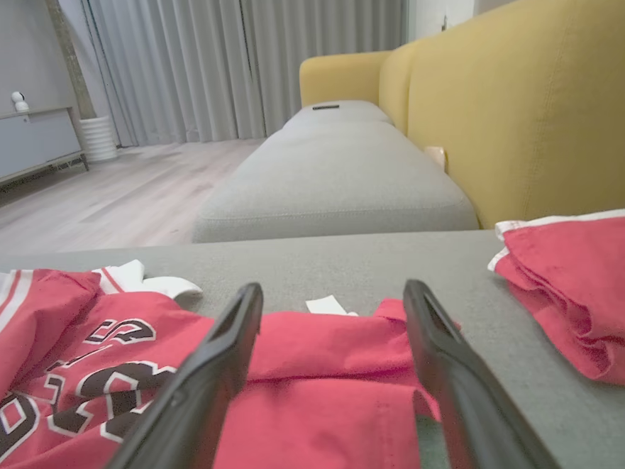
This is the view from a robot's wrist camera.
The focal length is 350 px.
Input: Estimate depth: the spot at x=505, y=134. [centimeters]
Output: About 58.8 centimeters from the camera.
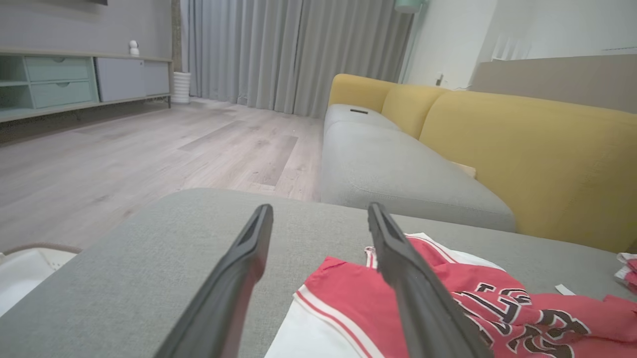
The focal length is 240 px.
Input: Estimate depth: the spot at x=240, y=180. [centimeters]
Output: About 135.2 centimeters from the camera.
